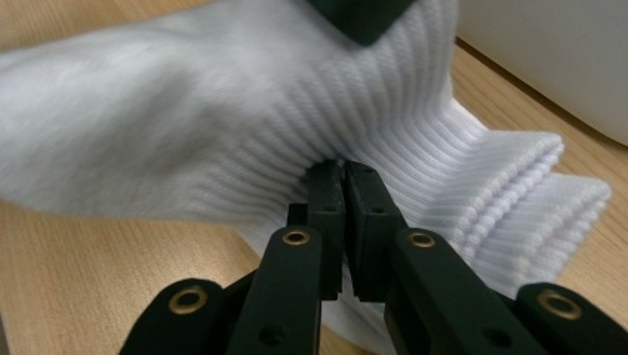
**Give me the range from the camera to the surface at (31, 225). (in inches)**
4.9

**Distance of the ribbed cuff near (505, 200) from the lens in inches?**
3.9

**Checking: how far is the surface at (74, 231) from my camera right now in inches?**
4.8

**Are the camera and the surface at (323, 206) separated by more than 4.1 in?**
no

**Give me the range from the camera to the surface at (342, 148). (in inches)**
3.9

